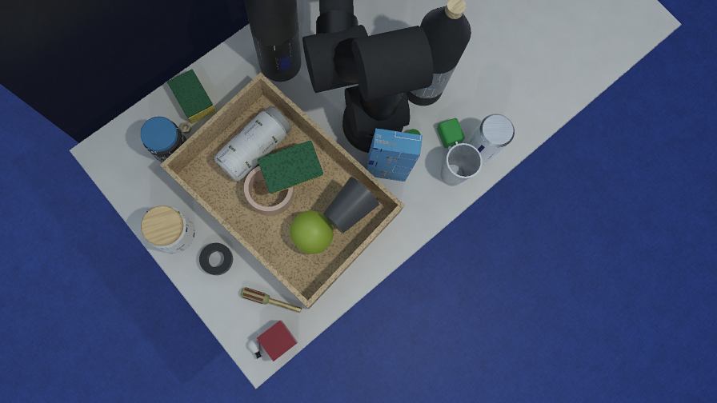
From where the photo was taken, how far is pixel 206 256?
107.3 cm

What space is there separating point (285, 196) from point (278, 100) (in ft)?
0.627

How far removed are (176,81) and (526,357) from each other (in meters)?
1.283

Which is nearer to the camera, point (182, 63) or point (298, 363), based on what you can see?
point (182, 63)

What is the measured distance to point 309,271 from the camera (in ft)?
3.594

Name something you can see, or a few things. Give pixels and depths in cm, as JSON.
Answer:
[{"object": "sponge", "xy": [290, 167], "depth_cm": 105.5}, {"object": "bottle", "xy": [444, 47], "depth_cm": 95.1}]

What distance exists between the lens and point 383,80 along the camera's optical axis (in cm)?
83.2

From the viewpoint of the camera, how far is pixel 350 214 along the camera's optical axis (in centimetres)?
101.4

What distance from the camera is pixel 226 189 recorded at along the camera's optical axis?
112.0 centimetres

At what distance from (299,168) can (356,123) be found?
13.5cm

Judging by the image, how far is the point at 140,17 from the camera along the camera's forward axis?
1.172 metres

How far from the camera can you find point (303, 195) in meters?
1.127

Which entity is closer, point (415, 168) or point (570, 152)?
point (415, 168)

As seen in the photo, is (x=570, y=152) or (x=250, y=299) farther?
(x=570, y=152)

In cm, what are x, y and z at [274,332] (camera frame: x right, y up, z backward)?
(-15.2, -23.5, -102.0)

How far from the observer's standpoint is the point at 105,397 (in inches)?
64.26

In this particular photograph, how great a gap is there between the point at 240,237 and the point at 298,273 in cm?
13.7

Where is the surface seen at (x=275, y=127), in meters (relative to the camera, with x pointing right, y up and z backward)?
(-0.159, 0.142, -1.086)
